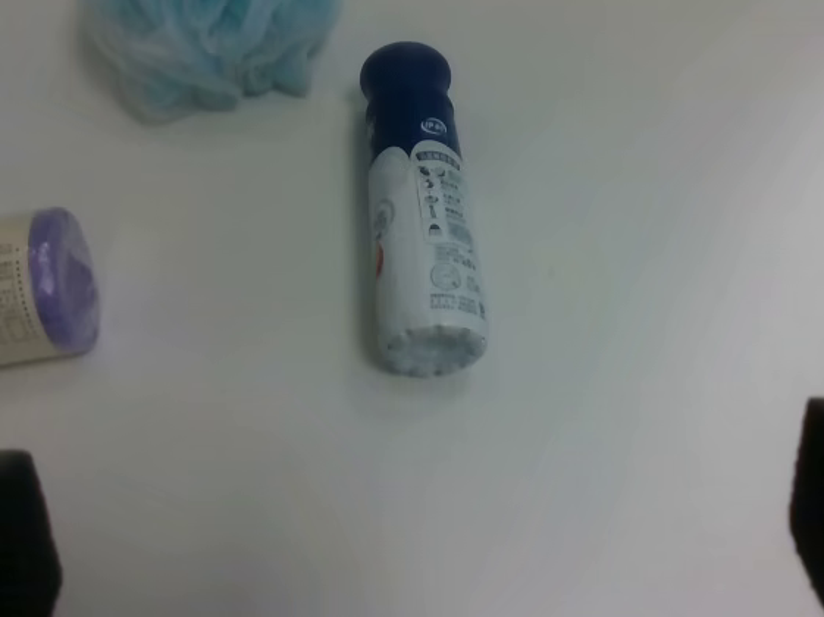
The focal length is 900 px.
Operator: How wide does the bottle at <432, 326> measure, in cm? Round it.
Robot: 4 centimeters.
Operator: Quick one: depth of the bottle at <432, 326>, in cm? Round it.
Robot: 37 centimeters.
